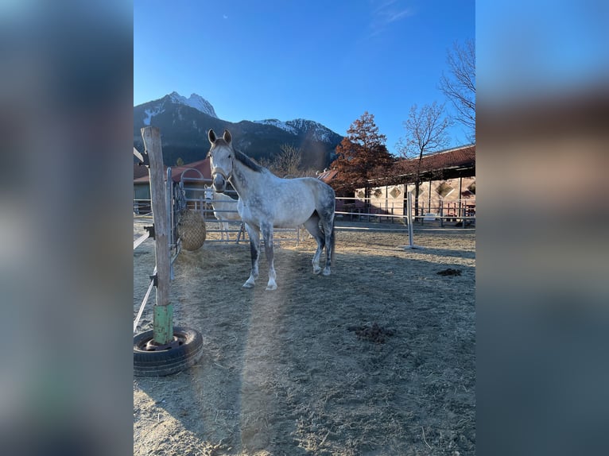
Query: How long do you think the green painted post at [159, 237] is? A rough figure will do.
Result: Looks like 1.8 m.
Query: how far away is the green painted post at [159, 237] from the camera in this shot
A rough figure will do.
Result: Somewhere near 3.0 m.
